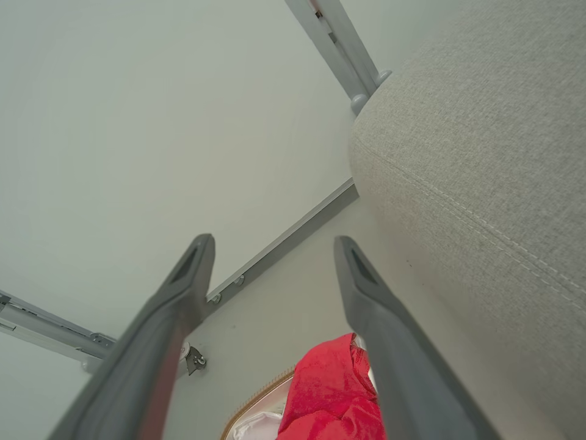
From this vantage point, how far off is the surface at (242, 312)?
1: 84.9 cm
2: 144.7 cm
1

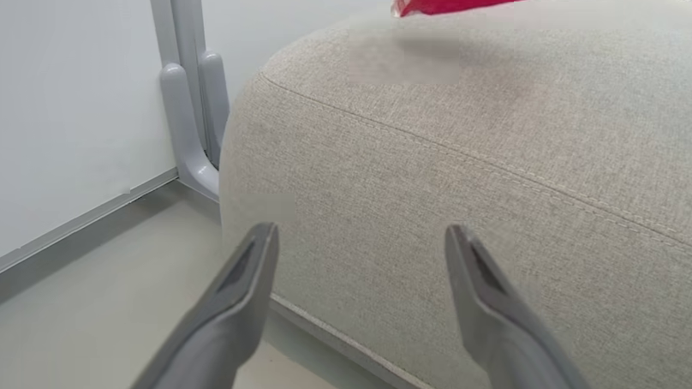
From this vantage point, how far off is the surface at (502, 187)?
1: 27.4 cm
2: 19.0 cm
1

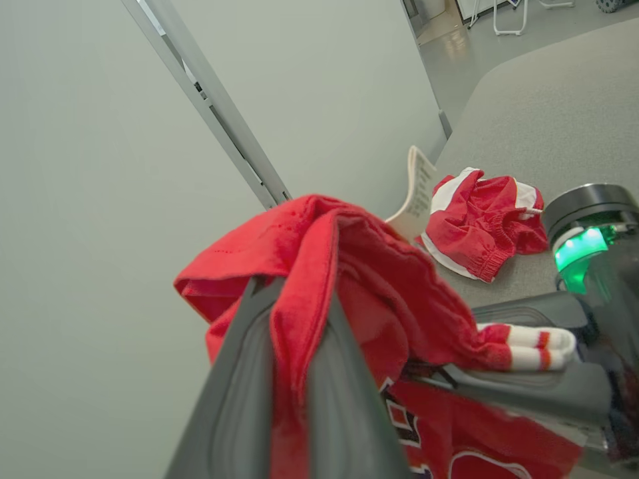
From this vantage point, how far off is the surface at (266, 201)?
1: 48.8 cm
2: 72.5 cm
2

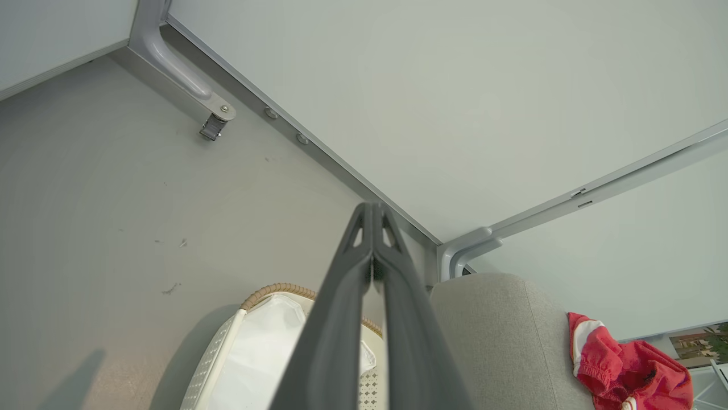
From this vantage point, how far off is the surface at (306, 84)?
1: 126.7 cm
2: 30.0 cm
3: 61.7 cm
3

